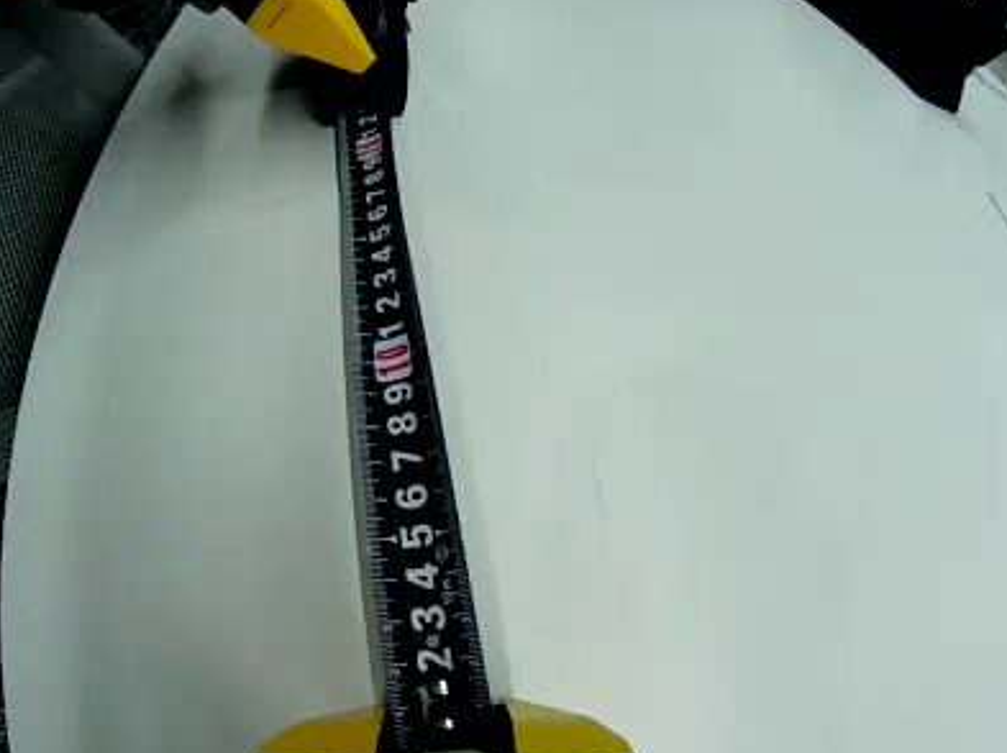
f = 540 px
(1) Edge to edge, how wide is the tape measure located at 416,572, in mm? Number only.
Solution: 23
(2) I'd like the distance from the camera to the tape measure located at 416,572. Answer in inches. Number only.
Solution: 5.1
